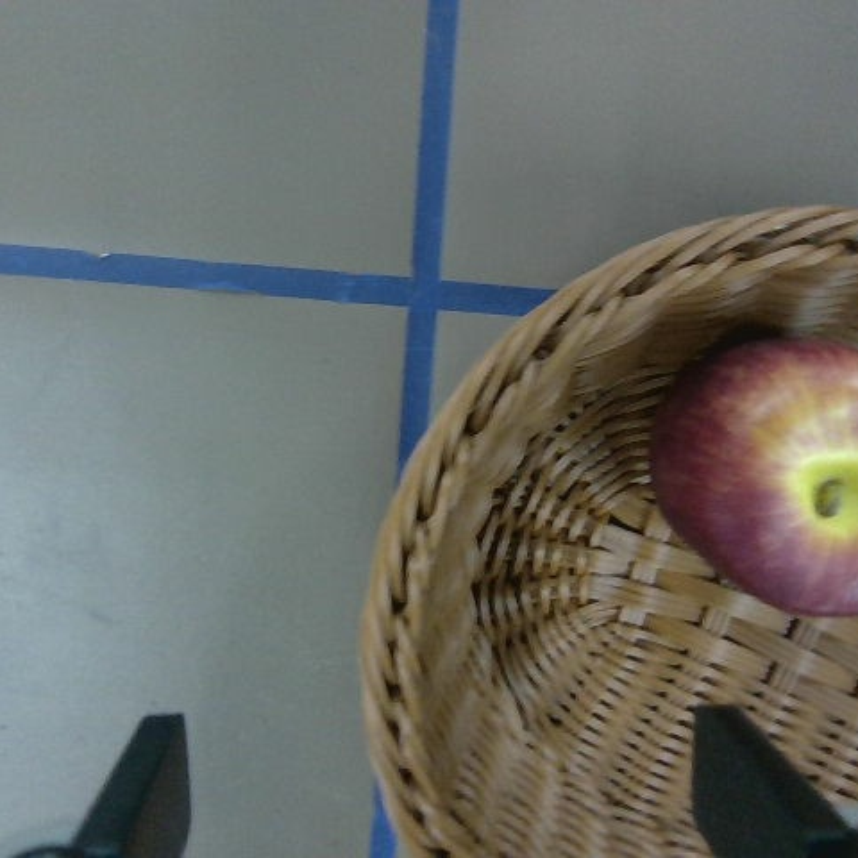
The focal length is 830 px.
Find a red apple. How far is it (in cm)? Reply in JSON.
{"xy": [796, 447], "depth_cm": 20.7}
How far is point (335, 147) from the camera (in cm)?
27.1
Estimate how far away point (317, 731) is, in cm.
30.4
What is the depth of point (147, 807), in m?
0.121
